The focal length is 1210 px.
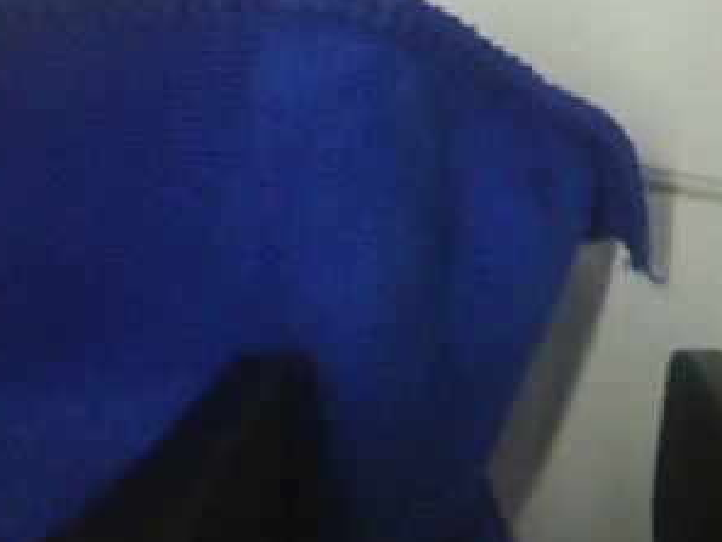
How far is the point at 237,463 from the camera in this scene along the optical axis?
0.323 ft

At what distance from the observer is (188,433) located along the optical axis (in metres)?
0.10

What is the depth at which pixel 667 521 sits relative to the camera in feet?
0.39

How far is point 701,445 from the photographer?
0.10 m

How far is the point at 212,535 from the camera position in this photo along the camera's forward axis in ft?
0.30
